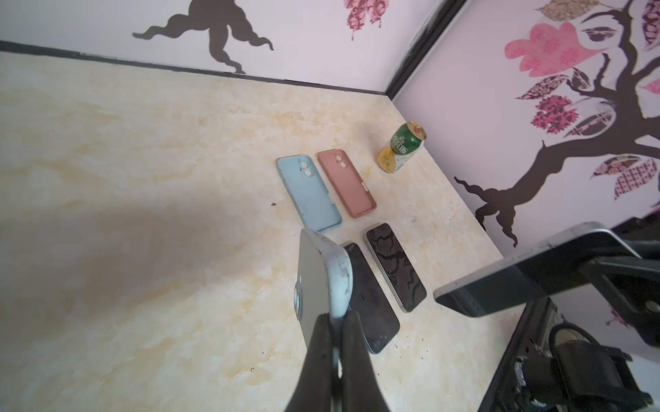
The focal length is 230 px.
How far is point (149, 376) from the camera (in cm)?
21.9
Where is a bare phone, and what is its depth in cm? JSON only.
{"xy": [395, 265], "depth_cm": 42.7}
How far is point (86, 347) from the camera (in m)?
0.209
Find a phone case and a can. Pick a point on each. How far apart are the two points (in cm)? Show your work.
Phone case: at (344, 178), depth ~ 48.9 cm
Can: at (406, 142), depth ~ 50.6 cm
Gap in the image plane ~ 15.5 cm
Depth gap = 50.6 - 48.9 = 1.7 cm
Total distance = sqrt(gap in the image plane**2 + depth gap**2) = sqrt(15.5**2 + 1.7**2) = 15.6 cm
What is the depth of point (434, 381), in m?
0.355
